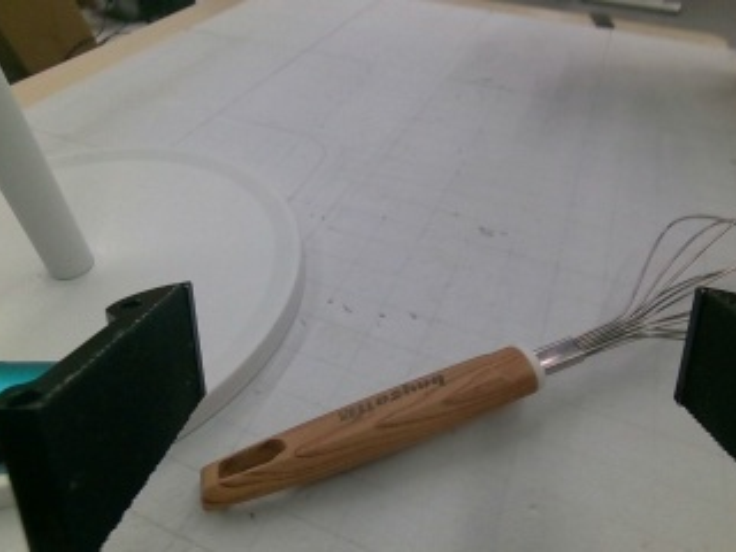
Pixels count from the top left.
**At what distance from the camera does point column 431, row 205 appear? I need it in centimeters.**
~28.9 centimeters

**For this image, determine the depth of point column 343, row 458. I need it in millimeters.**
~166 millimeters

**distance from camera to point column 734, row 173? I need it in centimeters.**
~31.5 centimeters

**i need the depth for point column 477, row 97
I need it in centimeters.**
~39.1 centimeters

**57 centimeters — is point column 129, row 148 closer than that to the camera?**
Yes

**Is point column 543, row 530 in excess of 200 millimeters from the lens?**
No

